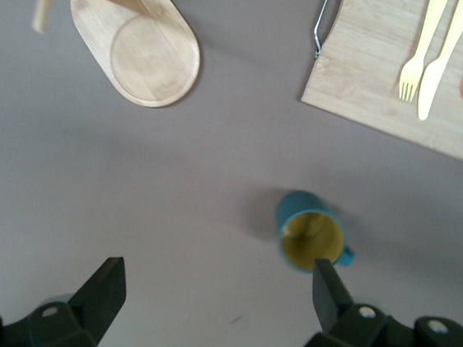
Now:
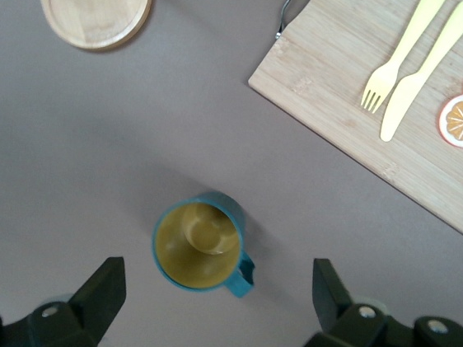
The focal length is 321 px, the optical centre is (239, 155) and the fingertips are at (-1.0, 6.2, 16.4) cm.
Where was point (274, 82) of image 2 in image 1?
[324, 96]
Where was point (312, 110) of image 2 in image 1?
[360, 110]
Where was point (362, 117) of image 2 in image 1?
[401, 105]
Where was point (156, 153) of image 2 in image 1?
[241, 174]
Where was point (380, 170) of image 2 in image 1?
[422, 142]
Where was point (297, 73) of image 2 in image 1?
[341, 83]
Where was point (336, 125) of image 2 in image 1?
[381, 117]
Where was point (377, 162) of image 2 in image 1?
[420, 137]
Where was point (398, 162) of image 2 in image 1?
[436, 133]
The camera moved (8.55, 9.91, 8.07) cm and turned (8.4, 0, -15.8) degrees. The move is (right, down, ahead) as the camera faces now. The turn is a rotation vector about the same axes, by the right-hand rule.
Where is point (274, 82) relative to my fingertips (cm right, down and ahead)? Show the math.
Match in image 1: (324, 96)
Lens distortion: small
With the camera's turn undone = (324, 96) rotated by (-8.4, 0, 15.8) degrees = (329, 168)
Shift in y = 168 − 82 = 86 px
Pixels from centre = 168 − 155 = 13 px
Depth = (focal length × move down − pixels from centre × move ahead) / shift = (321 × 9.91 − 13 × 8.07) / 86 = (3181.11 − 104.91) / 86 = 3076.2 / 86 = 35.8 cm
Right of the camera = (x − centre x) × depth / focal length = (274 − 239) × 35.8 / 321 = 3.9 cm
Down from the camera = (y − centre y) × depth / focal length = (82 − 155) × 35.8 / 321 = -8.1 cm
Offset = (right, down, depth) − fingertips = (3.9, -8.1, 35.8) − (-1.0, 6.2, 16.4) = (4.9, -14.3, 19.4) cm
Between the fingers? no
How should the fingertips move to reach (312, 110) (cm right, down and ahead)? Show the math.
Match in image 1: (360, 110)
Lens distortion: small
With the camera's turn undone = (360, 110) rotated by (-8.4, 0, 15.8) degrees = (361, 191)
Shift in y = 191 − 110 = 81 px
Pixels from centre = 191 − 155 = 36 px
Depth = (focal length × move down − pixels from centre × move ahead) / shift = (321 × 9.91 − 36 × 8.07) / 81 = (3181.11 − 290.52) / 81 = 2890.59 / 81 = 35.7 cm
Right of the camera = (x − centre x) × depth / focal length = (312 − 239) × 35.7 / 321 = 8.1 cm
Down from the camera = (y − centre y) × depth / focal length = (110 − 155) × 35.7 / 321 = -5.0 cm
Offset = (right, down, depth) − fingertips = (8.1, -5.0, 35.7) − (-1.0, 6.2, 16.4) = (9.1, -11.2, 19.3) cm
Between the fingers? no
